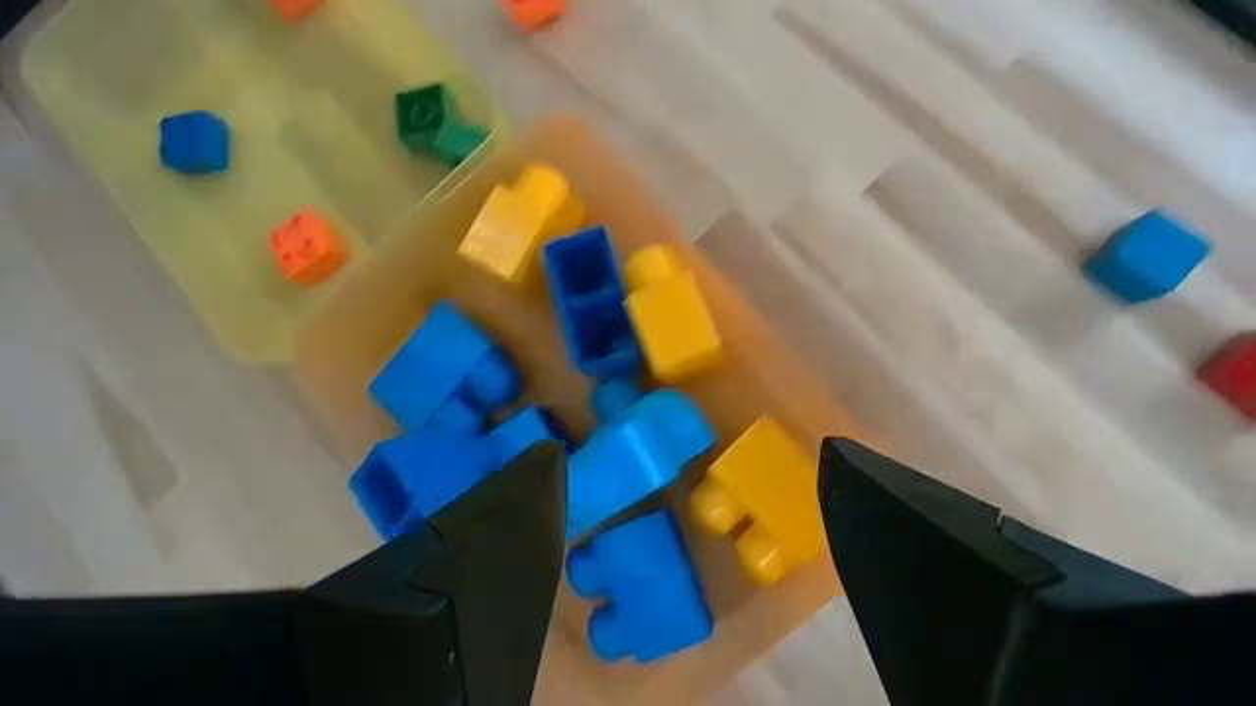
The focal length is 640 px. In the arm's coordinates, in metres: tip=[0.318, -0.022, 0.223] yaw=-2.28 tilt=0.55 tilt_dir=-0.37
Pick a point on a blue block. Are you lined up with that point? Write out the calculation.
Blue block: at (1143, 255)
Where the gripper would land: (747, 456)
Error right in the image ≈ 0.181 m
Error up in the image ≈ 0.090 m
Image right, in the arm's axes = (cos(yaw), sin(yaw)) = (cos(-2.28), sin(-2.28)) = (-0.651, -0.759)
Image up, in the arm's axes = (-sin(yaw), cos(yaw)) = (0.759, -0.651)
Move = error right × image right + error up × image up = 0.181 × (-0.651, -0.759) + 0.090 × (0.759, -0.651) = (-0.050, -0.196) m
Goal = tip + move = (0.318, -0.022) + (-0.050, -0.196) = (0.268, -0.218) m
Distance to move = √((-0.050)² + (-0.196)²) = 0.202 m
Lined up (within 0.02 m)? 0.202 ≥ 0.02, so no
